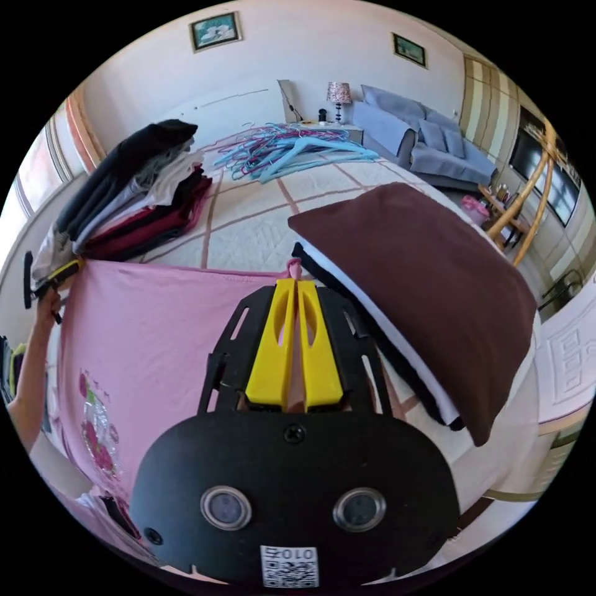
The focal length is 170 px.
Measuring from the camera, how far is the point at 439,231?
197 mm

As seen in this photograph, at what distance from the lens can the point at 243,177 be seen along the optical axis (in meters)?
0.48

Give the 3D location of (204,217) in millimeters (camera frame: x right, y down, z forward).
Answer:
(-239, -225, 380)

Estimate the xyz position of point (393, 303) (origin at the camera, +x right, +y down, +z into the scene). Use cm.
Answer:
(9.4, -0.2, 15.5)

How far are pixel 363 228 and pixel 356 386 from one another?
212mm

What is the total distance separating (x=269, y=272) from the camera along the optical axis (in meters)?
0.25

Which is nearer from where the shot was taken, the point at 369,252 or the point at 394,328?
the point at 394,328

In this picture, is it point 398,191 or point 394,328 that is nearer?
point 394,328

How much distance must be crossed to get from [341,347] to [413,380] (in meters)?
0.15

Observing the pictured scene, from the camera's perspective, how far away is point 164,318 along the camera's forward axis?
0.25m

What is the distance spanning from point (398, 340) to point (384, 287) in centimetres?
5.5

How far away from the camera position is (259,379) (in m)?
0.07

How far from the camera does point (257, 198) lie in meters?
0.40

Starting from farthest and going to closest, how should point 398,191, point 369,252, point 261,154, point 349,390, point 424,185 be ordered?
point 261,154 > point 424,185 > point 398,191 > point 369,252 > point 349,390

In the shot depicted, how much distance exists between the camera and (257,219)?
347mm

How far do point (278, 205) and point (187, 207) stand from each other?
20.6 centimetres

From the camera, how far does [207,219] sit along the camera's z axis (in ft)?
1.23

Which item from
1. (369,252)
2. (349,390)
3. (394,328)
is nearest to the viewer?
(349,390)

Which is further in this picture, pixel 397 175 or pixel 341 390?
pixel 397 175

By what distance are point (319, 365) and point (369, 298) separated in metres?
0.11

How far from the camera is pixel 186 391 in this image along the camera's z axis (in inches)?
7.48

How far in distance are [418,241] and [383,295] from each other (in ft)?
0.37

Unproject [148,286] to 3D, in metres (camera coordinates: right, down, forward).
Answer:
(-0.308, -0.038, 0.282)
